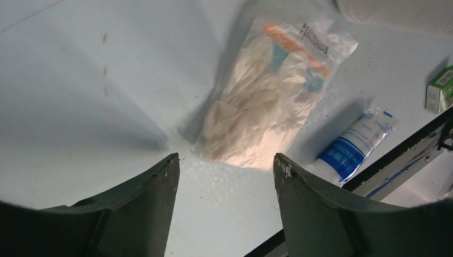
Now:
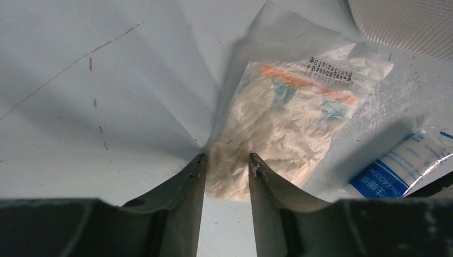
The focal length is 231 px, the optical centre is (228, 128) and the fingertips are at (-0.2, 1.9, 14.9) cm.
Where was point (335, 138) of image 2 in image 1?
[312, 109]
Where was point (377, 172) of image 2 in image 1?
[340, 145]
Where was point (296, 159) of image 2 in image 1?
[283, 123]
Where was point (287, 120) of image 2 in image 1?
[279, 82]
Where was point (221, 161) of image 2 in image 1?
[220, 121]
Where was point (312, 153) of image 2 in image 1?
[295, 118]
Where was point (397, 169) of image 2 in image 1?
[356, 142]
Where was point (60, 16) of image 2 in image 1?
out of view
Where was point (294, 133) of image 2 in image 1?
[283, 96]
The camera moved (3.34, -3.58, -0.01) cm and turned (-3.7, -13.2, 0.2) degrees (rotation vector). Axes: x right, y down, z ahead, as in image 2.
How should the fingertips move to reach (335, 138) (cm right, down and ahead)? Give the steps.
Same point in image 1: (312, 109)
Lens distortion: small
With the camera's turn undone = (312, 109) rotated by (3.7, 13.2, -0.2) degrees = (380, 90)
Disparity in y = 90 - 138 = -48 px
Pixels from centre = 90 - 128 = -38 px
Depth = (focal length * move down - pixels from centre * move ahead) / disparity = (231 * (-3.58) - (-38) * (-0.01)) / (-48) = (-826.98 - 0.38) / (-48) = -827.36 / (-48) = 17.2 cm
Right of the camera = (x - centre x) * depth / focal length = (335 - 228) * 17.2 / 231 = 8.0 cm
Down from the camera = (y - centre y) * depth / focal length = (138 - 128) * 17.2 / 231 = 0.7 cm
From the fingertips = (right, down, depth) - fingertips = (8.0, 0.7, 17.2) - (-0.2, 1.9, 14.9) = (8.2, -1.2, 2.3) cm
Is that point where the fingertips would close? no
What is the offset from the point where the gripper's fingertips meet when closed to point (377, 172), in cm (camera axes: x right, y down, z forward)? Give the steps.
Same point in image 1: (340, 145)
Lens distortion: small
With the camera's turn undone = (340, 145) rotated by (3.7, 13.2, -0.2) degrees = (415, 131)
Disparity in y = 131 - 172 = -41 px
Pixels from centre = 131 - 128 = 3 px
Depth = (focal length * move down - pixels from centre * move ahead) / disparity = (231 * (-3.58) - 3 * (-0.01)) / (-41) = (-826.98 - (-0.03)) / (-41) = -826.95 / (-41) = 20.2 cm
Right of the camera: about 13.2 cm
Down from the camera: about 3.9 cm
From the fingertips = (right, down, depth) - fingertips = (13.2, 3.9, 20.2) - (-0.2, 1.9, 14.9) = (13.4, 2.0, 5.3) cm
Is that point where the fingertips would close? no
